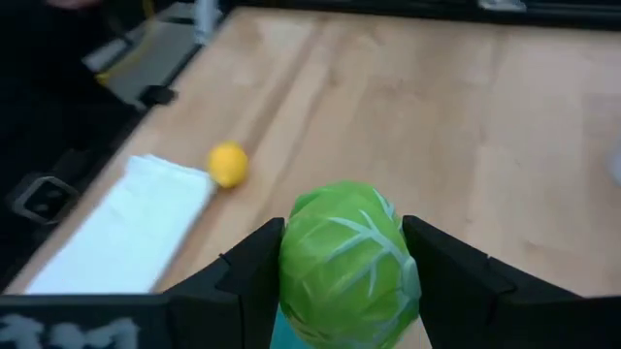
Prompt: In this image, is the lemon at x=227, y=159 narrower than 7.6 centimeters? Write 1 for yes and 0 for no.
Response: 1

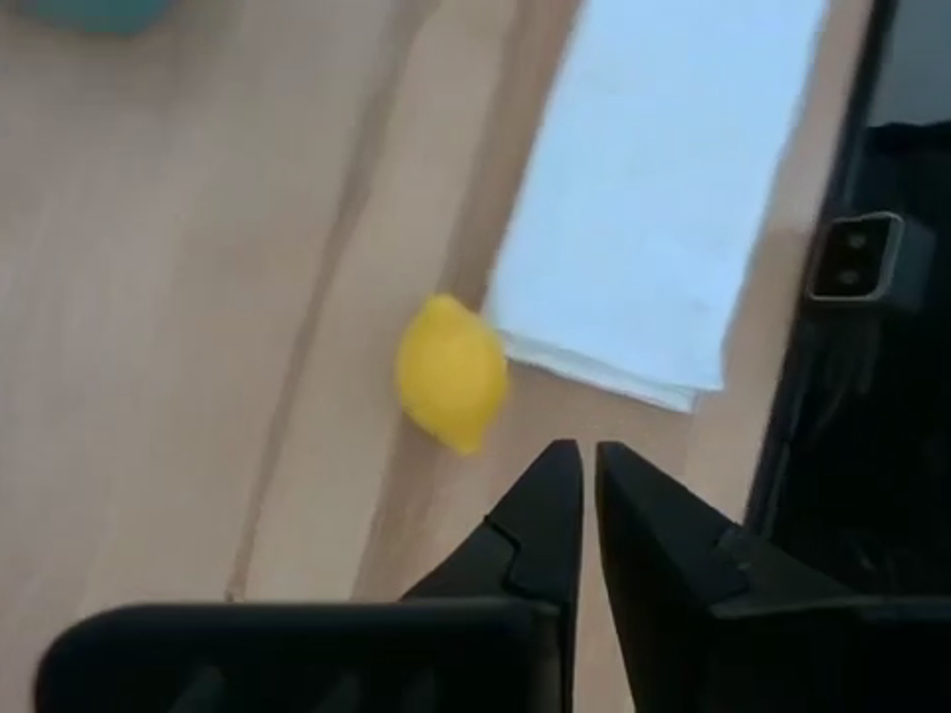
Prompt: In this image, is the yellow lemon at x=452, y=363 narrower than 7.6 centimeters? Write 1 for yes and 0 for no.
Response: 1

